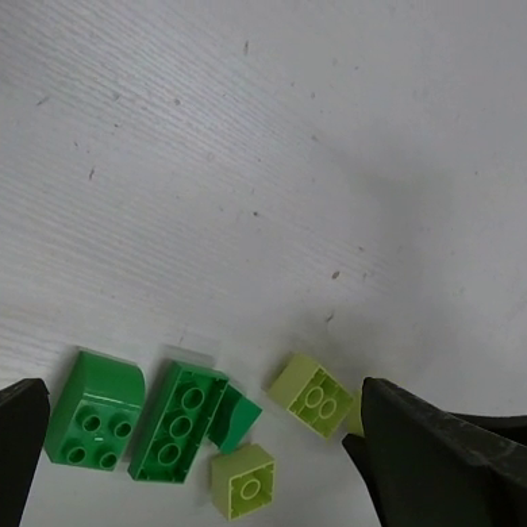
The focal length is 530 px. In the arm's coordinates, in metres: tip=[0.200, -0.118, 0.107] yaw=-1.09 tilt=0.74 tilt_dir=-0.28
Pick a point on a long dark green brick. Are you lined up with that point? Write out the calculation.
Long dark green brick: pixel (177, 422)
Where the gripper would land if lowered straight down: (84, 296)
Offset right in the picture: about 0.039 m
Offset up in the picture: about -0.074 m
Picture right, in the arm's axes = (cos(yaw), sin(yaw)) = (cos(-1.09), sin(-1.09)) = (0.462, -0.887)
Picture up, in the arm's axes = (-sin(yaw), cos(yaw)) = (0.887, 0.462)
Move = offset right * picture right + offset up * picture up = 0.039 * (0.462, -0.887) + (-0.074) * (0.887, 0.462) = (-0.048, -0.069) m
New position = tip + move = (0.200, -0.118) + (-0.048, -0.069) = (0.152, -0.187) m
Length of the move = sqrt((-0.048)^2 + (-0.069)^2) = 0.084 m
Lined up (within 0.02 m)? 0.084 >= 0.02, so no
